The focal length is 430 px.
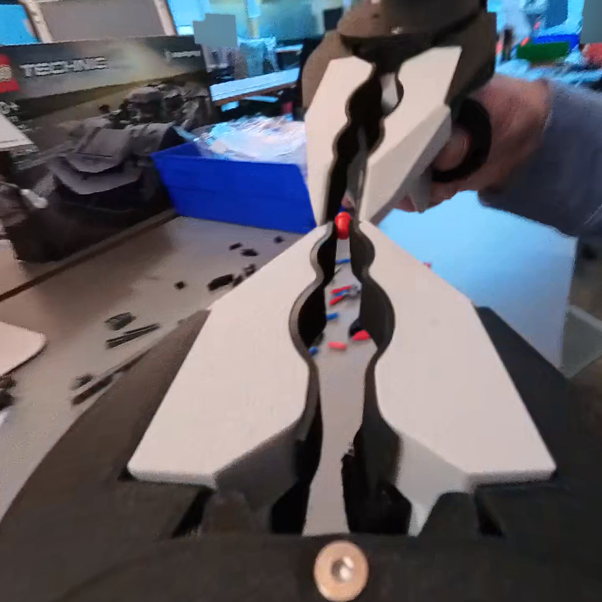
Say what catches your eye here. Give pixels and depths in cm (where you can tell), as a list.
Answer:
- table (62, 290): 55.0 cm
- small red pin (342, 222)

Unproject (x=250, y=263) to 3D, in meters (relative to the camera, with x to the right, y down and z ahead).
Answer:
(-0.060, -0.049, 0.544)

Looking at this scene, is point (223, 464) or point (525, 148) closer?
point (223, 464)

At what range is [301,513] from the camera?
0.848 feet

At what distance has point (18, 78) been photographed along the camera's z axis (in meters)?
0.538

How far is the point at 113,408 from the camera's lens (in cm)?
7.8

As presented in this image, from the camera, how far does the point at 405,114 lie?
0.169 meters

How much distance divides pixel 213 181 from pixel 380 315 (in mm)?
585

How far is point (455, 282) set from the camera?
1.456 feet

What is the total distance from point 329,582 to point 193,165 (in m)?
0.643

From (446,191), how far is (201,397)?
0.212 m

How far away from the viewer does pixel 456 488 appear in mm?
63

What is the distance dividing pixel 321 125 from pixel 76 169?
1.797ft

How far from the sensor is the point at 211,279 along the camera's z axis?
0.500 meters

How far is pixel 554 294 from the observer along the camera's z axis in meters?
0.403

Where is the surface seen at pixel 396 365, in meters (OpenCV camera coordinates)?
(0.018, 0.012, 0.080)
